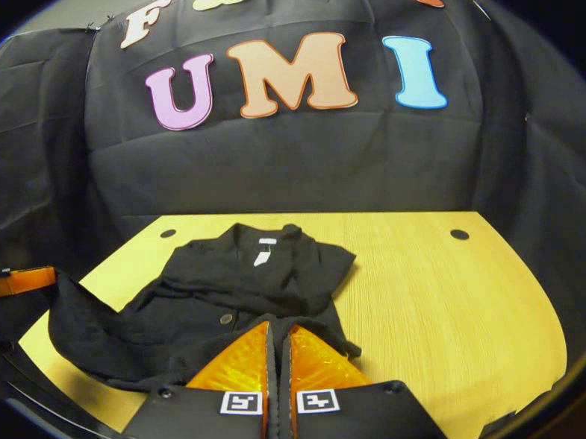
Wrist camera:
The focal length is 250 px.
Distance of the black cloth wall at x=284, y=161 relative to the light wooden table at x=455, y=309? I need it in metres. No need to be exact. Around 0.65 metres.
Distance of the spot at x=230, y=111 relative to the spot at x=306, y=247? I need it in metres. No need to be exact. Around 0.55 metres.
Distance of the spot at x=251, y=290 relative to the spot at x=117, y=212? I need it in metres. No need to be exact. Around 0.96 metres.
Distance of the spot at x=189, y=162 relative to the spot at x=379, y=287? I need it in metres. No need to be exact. Around 0.76 metres.
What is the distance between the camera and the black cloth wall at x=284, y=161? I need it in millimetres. I'd estimate 761 millimetres.
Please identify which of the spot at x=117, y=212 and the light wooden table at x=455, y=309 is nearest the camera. I'd say the light wooden table at x=455, y=309.
